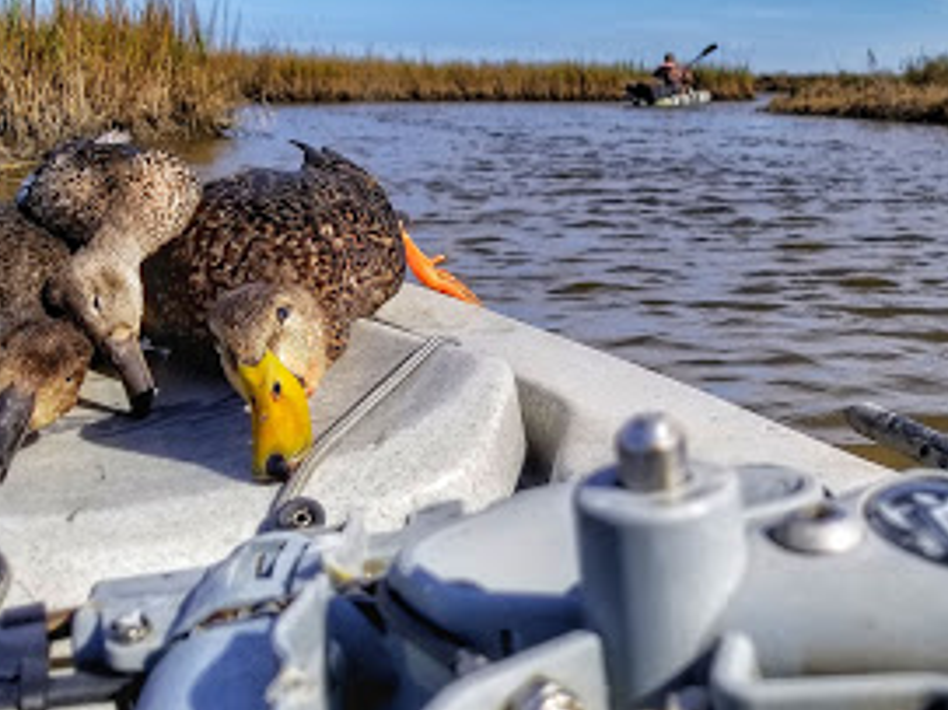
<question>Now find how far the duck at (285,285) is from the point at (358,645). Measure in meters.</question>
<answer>The Euclidean distance from the point at (358,645) to the duck at (285,285) measures 0.546 meters.</answer>
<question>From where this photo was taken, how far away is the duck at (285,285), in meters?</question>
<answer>The range from the camera to the duck at (285,285) is 1.073 meters.</answer>
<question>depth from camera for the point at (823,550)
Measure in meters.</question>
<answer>The depth of the point at (823,550) is 0.500 meters.</answer>
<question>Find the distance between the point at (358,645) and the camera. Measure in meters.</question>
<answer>The camera is separated from the point at (358,645) by 0.570 meters.</answer>
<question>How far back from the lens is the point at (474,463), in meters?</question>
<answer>The z-distance from the camera to the point at (474,463) is 0.980 meters.</answer>
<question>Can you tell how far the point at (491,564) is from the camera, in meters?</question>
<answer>The point at (491,564) has a depth from the camera of 0.535 meters.</answer>
